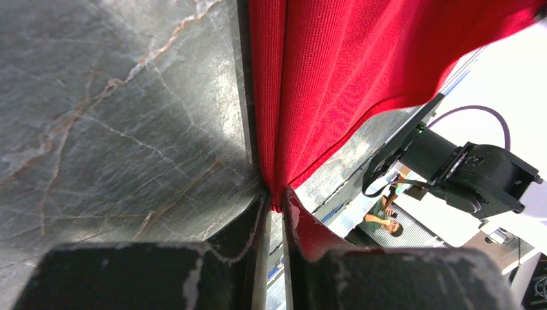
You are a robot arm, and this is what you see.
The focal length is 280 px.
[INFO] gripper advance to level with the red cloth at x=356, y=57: 0.032m
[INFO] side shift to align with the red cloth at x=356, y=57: right 0.037m
